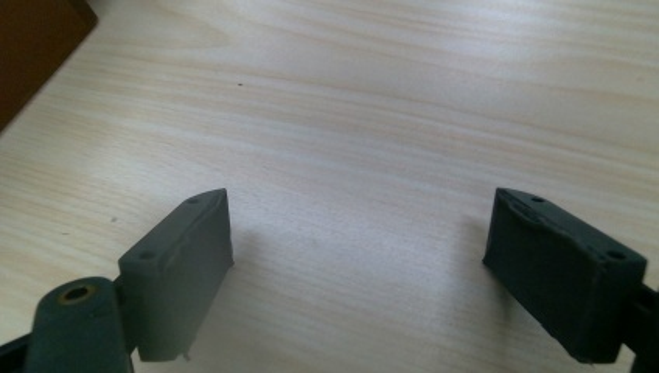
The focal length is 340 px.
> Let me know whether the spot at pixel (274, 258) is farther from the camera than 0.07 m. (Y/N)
Y
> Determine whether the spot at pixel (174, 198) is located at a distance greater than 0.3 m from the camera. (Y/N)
N
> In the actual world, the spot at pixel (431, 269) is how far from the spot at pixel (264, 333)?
Straight line: 0.054 m.
